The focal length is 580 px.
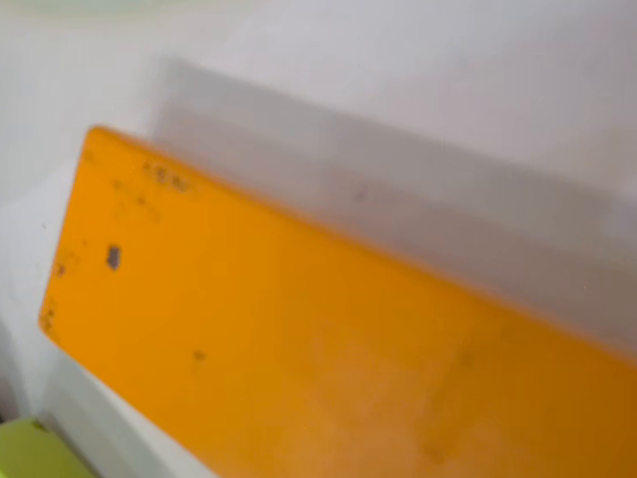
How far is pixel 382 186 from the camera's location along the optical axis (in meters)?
0.070

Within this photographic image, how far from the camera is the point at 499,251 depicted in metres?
0.066

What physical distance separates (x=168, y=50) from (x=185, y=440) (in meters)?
0.049

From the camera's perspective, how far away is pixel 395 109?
7.0 centimetres

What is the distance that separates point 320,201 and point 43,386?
0.058 m

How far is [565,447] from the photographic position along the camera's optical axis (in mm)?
51

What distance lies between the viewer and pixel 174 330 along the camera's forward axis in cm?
6.5

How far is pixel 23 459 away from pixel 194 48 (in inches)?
2.54

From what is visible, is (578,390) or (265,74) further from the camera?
(265,74)

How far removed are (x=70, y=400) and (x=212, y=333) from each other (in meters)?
0.043

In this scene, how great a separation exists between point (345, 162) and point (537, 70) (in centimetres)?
1.8

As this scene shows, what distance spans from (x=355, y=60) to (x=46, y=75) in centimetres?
5.2

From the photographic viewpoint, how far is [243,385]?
0.202 ft

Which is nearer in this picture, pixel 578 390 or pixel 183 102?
pixel 578 390

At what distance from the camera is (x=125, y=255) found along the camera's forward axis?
68mm

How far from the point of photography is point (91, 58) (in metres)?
0.087

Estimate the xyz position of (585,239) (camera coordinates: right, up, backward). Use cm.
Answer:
(2.2, -0.1, -6.4)

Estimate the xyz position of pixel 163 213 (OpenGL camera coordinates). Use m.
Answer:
(-0.017, 0.003, -0.066)

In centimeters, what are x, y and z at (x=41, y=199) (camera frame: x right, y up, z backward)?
(-4.6, 0.7, -9.2)

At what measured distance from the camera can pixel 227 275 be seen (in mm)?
62

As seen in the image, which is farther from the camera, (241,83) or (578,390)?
(241,83)
